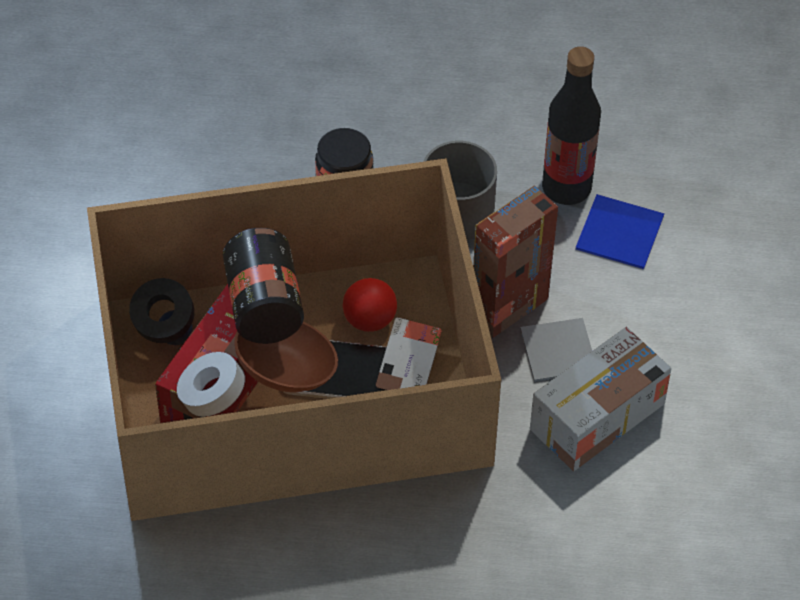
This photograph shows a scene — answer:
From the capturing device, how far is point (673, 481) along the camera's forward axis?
259.5cm

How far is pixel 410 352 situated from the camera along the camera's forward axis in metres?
2.661

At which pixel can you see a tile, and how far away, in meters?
[620, 231], 2.788 meters

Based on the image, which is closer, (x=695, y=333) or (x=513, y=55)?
(x=695, y=333)

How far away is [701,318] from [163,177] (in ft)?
2.163

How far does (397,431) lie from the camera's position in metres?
2.510

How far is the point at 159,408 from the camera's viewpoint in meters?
2.585

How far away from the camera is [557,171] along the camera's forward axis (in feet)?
9.092

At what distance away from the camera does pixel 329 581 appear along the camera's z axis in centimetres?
251.8

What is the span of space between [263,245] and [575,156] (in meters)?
0.411

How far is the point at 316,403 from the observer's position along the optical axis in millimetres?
2446

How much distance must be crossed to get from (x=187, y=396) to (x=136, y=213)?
0.228 m

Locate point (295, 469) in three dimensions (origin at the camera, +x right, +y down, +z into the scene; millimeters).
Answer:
(-112, 181, 2534)

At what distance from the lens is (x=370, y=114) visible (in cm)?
289.4

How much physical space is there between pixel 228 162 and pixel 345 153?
7.95 inches

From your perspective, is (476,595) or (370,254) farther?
(370,254)

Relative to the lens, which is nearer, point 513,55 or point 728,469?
point 728,469

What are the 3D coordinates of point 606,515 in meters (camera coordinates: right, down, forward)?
(0.223, 0.233, 2.569)
